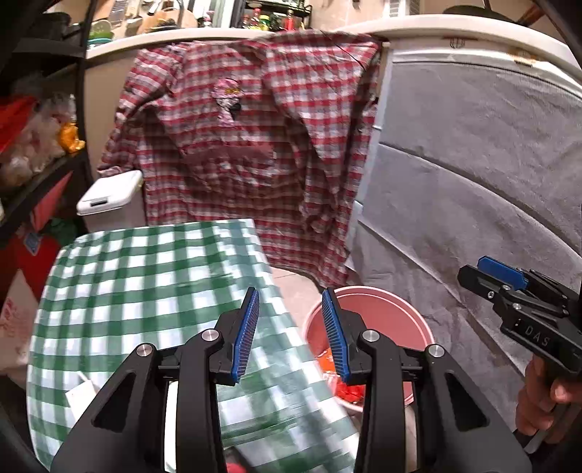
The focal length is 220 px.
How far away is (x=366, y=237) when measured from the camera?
19.82 inches

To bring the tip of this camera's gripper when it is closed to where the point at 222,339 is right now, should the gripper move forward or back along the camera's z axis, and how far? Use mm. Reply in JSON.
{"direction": "back", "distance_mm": 56}

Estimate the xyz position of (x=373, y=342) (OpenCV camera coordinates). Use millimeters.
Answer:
(30, 39, 71)

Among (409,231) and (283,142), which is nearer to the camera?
(409,231)

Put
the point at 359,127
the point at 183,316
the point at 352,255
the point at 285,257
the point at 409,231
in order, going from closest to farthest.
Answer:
the point at 183,316 → the point at 409,231 → the point at 359,127 → the point at 352,255 → the point at 285,257

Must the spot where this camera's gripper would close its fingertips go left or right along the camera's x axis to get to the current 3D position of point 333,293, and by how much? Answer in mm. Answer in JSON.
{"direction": "right", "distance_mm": 22}

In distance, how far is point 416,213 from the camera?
372 millimetres

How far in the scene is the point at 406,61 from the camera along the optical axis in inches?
11.90

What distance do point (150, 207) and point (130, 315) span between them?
0.536 metres

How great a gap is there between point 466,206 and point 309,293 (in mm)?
578

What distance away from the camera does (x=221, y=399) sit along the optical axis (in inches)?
7.69

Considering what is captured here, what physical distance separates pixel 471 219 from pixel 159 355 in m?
0.396

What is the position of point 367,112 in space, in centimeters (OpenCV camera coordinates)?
(17.8, -29.1, 44.7)

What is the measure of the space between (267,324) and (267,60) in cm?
58.8

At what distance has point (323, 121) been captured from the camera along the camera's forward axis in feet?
1.521

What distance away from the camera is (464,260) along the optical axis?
0.932 ft

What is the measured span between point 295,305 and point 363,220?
0.361 metres

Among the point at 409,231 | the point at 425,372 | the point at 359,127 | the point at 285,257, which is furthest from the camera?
the point at 285,257

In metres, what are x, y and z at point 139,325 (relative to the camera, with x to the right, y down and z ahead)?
(-0.217, 0.126, 0.247)

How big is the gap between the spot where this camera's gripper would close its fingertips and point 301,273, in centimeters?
69.6

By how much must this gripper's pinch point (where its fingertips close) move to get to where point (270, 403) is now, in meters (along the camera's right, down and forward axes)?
(-0.023, 0.153, 0.070)

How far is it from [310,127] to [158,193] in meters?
0.560

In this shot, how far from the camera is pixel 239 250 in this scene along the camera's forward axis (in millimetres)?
409

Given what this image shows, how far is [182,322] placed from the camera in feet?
0.884

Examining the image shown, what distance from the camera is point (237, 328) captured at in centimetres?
8.3

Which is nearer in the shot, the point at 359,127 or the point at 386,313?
the point at 386,313

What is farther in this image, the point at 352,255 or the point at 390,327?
the point at 352,255
